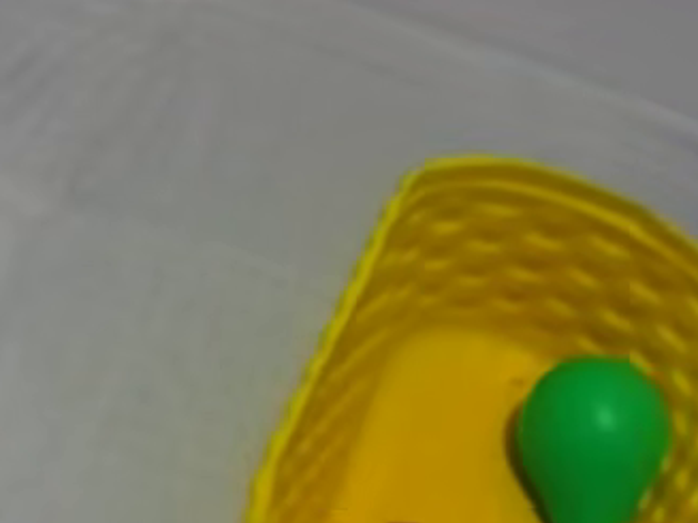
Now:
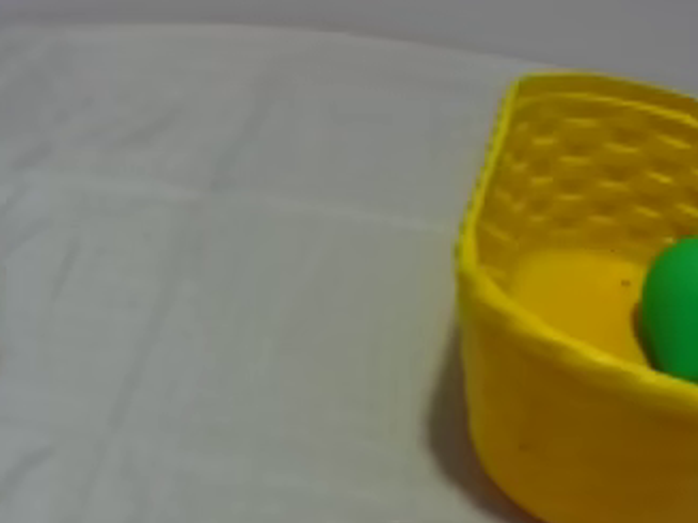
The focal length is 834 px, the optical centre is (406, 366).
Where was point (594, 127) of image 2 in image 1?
[512, 216]
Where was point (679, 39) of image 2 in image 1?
[672, 43]
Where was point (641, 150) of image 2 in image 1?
[567, 247]
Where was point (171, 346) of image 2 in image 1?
out of view
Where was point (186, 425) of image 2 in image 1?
out of view
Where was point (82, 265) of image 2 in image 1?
out of view
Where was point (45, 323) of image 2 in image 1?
out of view
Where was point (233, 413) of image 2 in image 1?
out of view
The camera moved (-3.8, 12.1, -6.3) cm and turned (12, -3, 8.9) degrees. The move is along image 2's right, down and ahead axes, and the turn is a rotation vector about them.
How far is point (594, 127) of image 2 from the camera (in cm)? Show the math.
Same point in image 1: (512, 216)
Lens distortion: too large to triangulate
Depth ≈ 39.7 cm
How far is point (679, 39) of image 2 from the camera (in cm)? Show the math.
Same point in image 1: (672, 43)
Lens distortion: too large to triangulate
Depth ≈ 58.0 cm
